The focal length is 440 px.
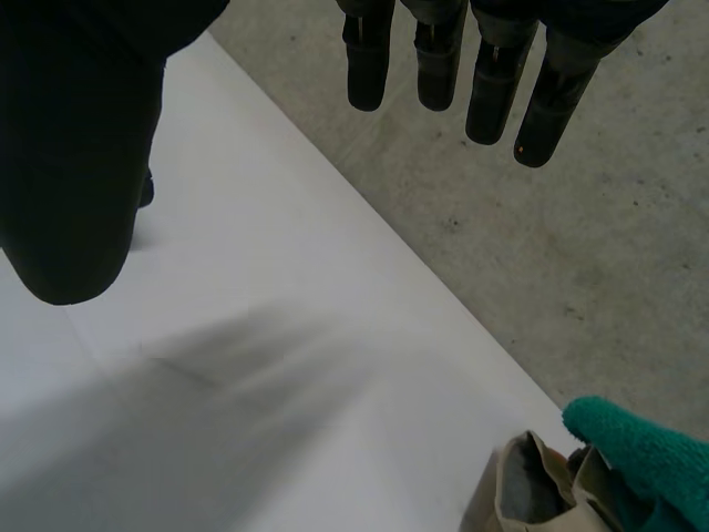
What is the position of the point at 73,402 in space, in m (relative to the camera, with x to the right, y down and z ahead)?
(-0.113, 0.057, 0.176)

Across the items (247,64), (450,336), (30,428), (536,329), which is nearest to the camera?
(30,428)

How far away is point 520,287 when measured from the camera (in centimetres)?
63.1

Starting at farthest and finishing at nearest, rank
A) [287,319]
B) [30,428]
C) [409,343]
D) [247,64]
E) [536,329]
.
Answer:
[247,64] > [536,329] > [409,343] > [287,319] > [30,428]

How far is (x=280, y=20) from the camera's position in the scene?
0.746 meters

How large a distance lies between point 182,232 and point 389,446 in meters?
0.205

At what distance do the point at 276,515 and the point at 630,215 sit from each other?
22.36 inches

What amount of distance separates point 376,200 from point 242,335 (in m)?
0.474

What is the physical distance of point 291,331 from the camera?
1.018 ft

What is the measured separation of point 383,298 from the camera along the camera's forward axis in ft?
1.526

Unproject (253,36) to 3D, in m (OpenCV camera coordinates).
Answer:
(-0.174, -0.403, 0.773)

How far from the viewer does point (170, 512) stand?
0.171 m

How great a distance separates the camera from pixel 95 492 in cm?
15.9

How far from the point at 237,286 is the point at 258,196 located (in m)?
0.150

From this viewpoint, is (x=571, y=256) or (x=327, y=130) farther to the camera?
(x=327, y=130)

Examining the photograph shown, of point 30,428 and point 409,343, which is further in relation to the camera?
point 409,343

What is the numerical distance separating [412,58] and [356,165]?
0.183 m

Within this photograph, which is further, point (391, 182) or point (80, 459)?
point (391, 182)

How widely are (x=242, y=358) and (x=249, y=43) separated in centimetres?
69.6

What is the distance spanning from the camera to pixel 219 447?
0.679ft

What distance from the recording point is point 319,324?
341mm

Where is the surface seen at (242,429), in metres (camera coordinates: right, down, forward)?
(-0.056, 0.085, 0.222)

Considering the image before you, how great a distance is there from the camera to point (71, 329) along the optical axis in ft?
0.648
